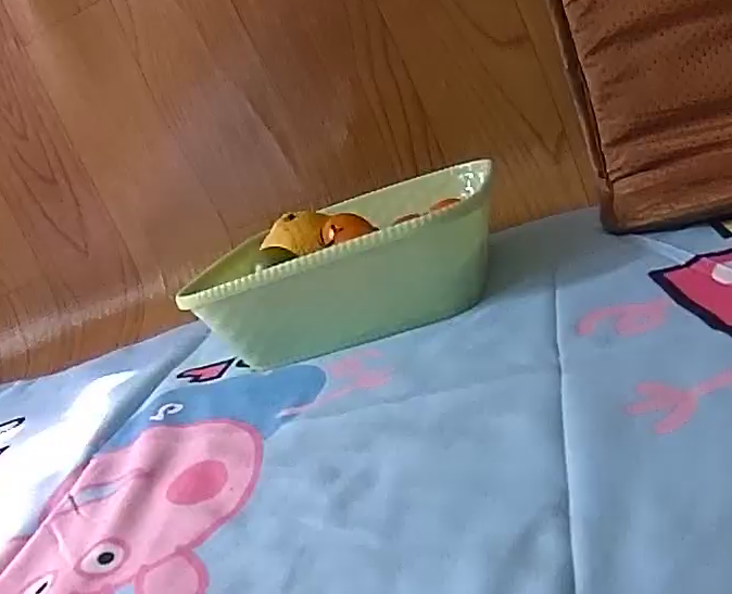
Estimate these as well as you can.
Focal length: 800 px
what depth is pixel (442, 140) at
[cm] 58.0
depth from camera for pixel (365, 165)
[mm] 597
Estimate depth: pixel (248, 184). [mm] 615
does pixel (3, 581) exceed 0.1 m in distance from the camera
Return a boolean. true
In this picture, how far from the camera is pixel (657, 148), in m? 0.520
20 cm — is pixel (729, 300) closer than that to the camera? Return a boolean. false
